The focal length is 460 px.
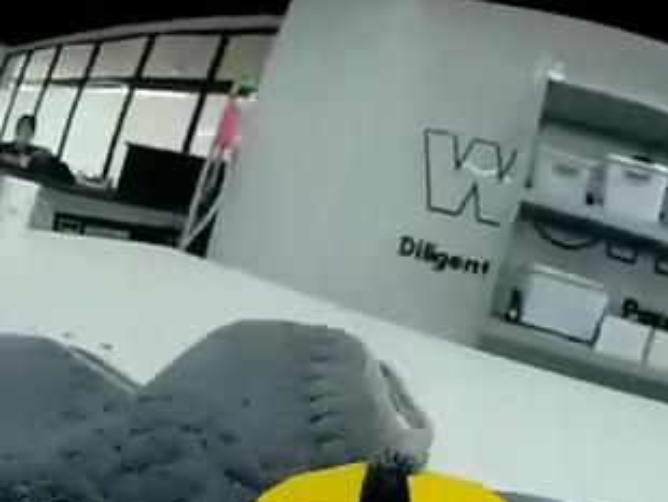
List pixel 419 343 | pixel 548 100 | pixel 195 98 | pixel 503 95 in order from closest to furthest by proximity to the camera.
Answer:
pixel 419 343, pixel 548 100, pixel 503 95, pixel 195 98

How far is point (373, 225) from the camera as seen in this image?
8.680 ft

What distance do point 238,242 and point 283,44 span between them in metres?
1.336

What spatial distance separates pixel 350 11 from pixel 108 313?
2785mm

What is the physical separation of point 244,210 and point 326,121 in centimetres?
74.7

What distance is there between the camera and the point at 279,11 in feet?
11.619

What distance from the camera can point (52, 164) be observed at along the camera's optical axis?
2483 mm

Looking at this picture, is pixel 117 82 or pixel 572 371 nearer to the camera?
pixel 572 371

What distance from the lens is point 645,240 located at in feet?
5.842

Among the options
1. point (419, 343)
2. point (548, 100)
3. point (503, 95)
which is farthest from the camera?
point (503, 95)

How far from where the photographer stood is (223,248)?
287.7 cm

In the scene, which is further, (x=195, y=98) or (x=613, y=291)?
(x=195, y=98)

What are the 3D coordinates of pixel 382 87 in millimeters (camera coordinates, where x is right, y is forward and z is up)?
(281, 2628, 990)

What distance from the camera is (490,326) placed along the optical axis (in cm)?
181.7

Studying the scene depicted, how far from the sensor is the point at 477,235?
2.431 meters

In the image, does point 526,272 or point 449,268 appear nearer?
point 526,272

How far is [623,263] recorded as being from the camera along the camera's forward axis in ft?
6.897

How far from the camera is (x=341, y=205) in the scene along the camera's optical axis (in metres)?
2.703

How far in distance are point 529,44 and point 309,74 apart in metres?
1.378

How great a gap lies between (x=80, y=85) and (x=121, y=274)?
17.086 feet

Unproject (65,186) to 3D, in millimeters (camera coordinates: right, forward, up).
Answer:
(-1498, 2215, 363)

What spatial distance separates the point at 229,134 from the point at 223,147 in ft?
0.284

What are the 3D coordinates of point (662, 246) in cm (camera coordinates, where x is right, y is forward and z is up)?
(154.1, 175.5, 3.0)
